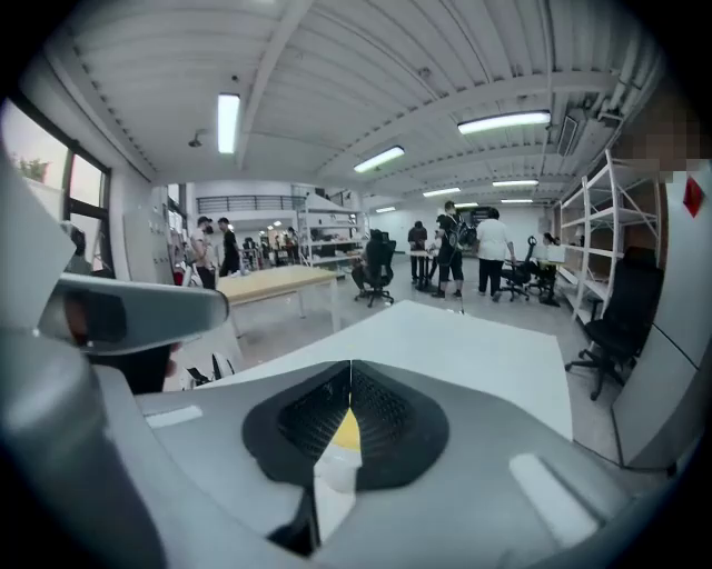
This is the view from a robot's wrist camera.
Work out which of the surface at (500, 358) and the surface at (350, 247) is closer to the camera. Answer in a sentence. Depth-wise, of the surface at (500, 358) and the surface at (350, 247), the nearer is the surface at (500, 358).
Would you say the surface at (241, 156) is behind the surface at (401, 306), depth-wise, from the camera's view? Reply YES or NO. YES
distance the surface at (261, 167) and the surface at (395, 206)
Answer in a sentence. The vector from the surface at (261, 167) to the surface at (395, 206) has a length of 348 centimetres.
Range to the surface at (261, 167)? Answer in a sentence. The camera depth at the surface at (261, 167) is 284 centimetres.
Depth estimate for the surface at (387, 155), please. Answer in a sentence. The camera is separated from the surface at (387, 155) by 225 centimetres.
